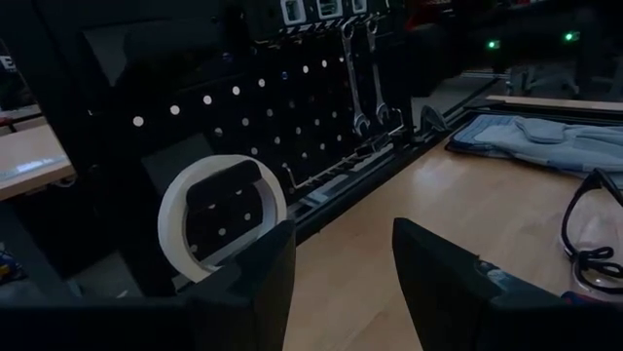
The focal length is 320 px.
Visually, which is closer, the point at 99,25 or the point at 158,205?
the point at 99,25

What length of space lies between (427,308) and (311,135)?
1.055 feet

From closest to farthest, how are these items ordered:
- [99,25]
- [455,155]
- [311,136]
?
[99,25], [311,136], [455,155]

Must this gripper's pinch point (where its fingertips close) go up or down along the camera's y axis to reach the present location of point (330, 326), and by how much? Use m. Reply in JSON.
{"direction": "down", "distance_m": 0.109}

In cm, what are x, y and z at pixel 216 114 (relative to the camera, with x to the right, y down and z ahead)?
(-9.3, -6.1, 30.2)

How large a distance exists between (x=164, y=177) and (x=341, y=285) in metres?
0.192

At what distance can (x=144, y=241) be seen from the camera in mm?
274

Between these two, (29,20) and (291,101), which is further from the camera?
(291,101)

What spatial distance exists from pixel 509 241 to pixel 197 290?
0.355 metres

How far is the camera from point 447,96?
3317 mm

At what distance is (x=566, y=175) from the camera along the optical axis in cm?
41.8

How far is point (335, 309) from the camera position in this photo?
28.6 centimetres

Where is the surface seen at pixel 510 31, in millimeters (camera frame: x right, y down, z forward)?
(186, -139, 295)

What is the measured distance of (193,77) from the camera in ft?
0.922

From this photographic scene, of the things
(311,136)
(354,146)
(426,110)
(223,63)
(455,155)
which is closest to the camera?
(223,63)

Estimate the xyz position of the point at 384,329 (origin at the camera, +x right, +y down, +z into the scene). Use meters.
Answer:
(0.059, 0.126, 0.263)

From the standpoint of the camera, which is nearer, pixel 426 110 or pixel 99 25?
pixel 99 25

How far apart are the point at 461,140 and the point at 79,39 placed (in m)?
0.508

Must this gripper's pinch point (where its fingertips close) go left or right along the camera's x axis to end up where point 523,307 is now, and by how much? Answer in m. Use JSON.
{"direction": "right", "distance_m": 0.022}

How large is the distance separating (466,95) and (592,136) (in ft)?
10.337

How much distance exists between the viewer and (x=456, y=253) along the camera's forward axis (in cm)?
7.7

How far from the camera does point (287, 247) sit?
85mm

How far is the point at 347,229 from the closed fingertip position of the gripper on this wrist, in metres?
0.282

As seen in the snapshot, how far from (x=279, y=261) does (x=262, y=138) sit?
27.4 centimetres

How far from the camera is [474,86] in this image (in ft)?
11.046

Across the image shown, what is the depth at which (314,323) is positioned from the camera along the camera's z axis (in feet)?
0.910

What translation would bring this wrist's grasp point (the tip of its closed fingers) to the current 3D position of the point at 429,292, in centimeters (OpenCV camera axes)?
(1.9, 0.9, -3.2)
